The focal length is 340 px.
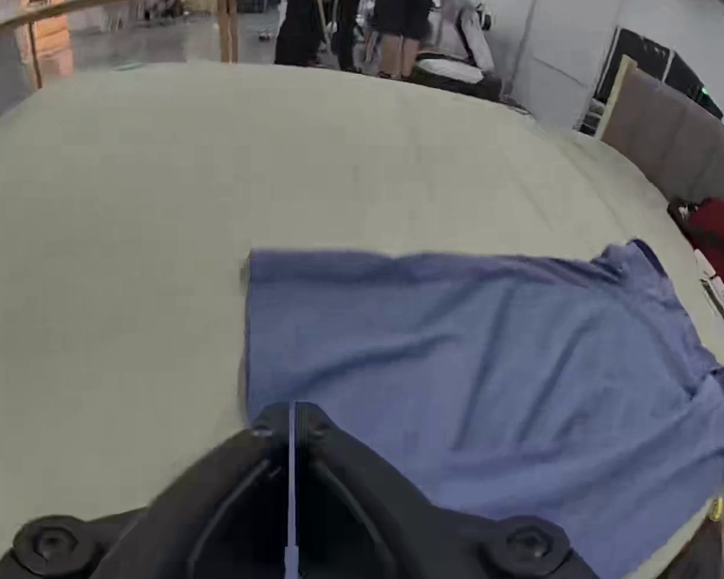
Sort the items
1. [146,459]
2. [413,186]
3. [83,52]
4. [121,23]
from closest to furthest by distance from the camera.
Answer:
[146,459]
[413,186]
[83,52]
[121,23]

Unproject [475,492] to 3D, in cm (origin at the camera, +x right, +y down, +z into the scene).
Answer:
(8.1, 13.4, 19.5)

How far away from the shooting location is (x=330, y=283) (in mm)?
285

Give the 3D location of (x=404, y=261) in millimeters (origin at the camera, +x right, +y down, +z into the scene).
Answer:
(41, -26, 317)

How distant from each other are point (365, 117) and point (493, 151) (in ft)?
0.859

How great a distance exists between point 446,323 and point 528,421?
0.107 metres

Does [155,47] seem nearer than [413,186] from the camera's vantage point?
No

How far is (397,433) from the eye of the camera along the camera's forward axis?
213 millimetres

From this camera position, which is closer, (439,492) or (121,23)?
(439,492)

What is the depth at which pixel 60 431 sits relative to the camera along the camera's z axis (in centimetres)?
14.9

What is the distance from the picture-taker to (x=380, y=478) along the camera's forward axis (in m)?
0.075

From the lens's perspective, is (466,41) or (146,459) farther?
(466,41)

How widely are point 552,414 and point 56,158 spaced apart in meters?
0.701

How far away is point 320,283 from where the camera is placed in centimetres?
28.3

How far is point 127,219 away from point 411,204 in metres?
0.328

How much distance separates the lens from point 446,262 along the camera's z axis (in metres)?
0.328

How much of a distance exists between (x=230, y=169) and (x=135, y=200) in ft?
0.417

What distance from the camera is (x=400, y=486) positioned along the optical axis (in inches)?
2.86

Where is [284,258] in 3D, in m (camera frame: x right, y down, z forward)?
(-0.068, -0.027, 0.290)

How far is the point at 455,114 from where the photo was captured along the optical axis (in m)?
0.736

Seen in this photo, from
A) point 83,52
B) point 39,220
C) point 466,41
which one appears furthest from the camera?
point 83,52

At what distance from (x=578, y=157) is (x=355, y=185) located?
758 millimetres

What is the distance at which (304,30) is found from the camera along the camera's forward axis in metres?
1.681
